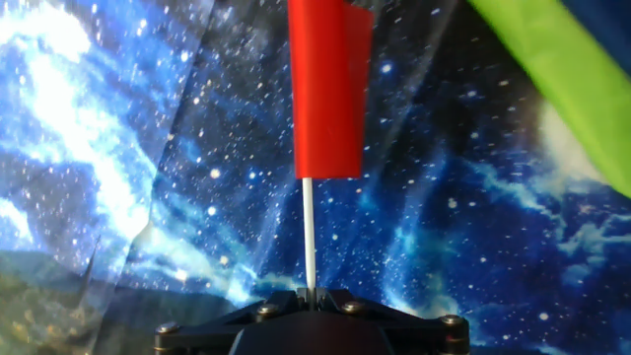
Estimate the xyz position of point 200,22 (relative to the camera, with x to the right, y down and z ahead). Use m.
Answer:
(-0.114, -0.146, 0.433)

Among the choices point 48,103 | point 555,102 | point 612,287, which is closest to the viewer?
point 555,102

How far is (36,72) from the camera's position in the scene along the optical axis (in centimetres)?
45.8

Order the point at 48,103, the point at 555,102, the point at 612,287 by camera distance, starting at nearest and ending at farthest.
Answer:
the point at 555,102 < the point at 612,287 < the point at 48,103

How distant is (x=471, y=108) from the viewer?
418 mm

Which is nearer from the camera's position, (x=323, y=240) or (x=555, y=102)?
(x=555, y=102)

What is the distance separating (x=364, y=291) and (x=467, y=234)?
117 millimetres

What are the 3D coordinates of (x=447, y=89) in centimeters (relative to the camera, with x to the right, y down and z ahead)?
(12.1, -7.9, 41.8)

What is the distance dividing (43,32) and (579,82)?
1.675 feet

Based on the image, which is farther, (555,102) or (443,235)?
(443,235)

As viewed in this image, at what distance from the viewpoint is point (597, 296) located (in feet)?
1.41

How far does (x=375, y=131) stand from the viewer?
1.415 ft

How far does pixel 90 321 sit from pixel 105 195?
0.14 meters

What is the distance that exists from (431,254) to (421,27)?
21.8cm

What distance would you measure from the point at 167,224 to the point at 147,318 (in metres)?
0.11

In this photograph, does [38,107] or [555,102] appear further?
[38,107]

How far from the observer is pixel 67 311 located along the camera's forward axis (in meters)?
0.49

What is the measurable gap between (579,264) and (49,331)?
0.56m

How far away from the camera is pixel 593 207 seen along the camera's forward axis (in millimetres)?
419

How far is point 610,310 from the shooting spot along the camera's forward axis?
1.414 feet

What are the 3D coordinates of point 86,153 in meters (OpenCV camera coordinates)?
(-0.241, -0.021, 0.465)

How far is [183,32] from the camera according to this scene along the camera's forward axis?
0.44 meters

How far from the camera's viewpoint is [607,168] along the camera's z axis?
0.40 meters
